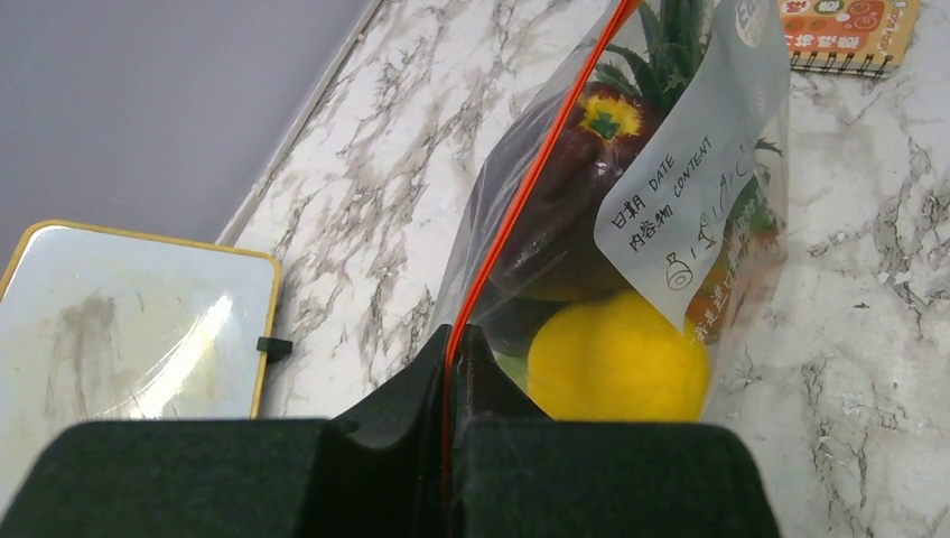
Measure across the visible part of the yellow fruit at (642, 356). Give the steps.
Physical span ≈ 6.3 cm
Endpoints: (528, 356), (707, 356)
Span in the image = 707 − 528 = 179 px
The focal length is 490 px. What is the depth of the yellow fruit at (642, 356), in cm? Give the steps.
Depth = focal length × physical span ÷ span in the image = 490 × 6.3 ÷ 179 = 17.2 cm
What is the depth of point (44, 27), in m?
0.427
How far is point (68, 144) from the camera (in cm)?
46.2
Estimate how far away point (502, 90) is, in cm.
53.5
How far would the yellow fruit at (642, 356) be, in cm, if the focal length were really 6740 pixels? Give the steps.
Depth = focal length × physical span ÷ span in the image = 6740 × 6.3 ÷ 179 = 237.2 cm
